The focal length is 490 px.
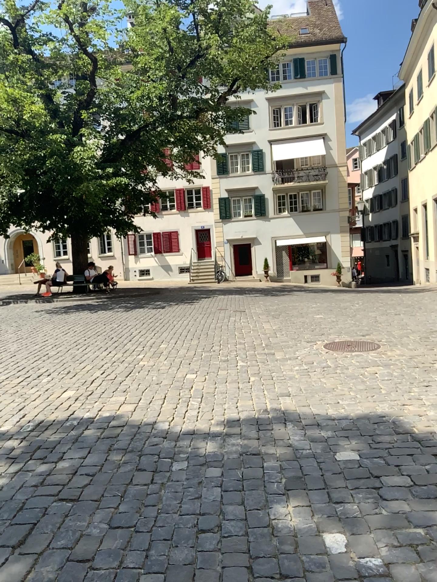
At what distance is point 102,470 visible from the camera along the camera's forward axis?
3420 mm

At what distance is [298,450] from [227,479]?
665mm

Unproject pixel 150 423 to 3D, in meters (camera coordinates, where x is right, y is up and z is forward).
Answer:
(-0.61, -1.18, 4.32)

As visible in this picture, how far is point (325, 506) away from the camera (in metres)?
2.82

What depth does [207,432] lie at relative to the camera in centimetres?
403

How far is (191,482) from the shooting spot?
125 inches

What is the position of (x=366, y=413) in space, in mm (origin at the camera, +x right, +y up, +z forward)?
(1267, -1073, 4199)

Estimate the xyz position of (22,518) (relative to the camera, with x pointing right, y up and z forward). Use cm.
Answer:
(-115, -134, 285)

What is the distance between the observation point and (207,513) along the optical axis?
9.16ft

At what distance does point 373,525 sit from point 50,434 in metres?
2.78

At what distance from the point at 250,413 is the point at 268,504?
1.54m

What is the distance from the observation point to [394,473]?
3150mm

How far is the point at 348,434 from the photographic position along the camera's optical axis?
3.82 meters

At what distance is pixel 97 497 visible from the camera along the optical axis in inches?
120

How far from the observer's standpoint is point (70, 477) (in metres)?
3.35
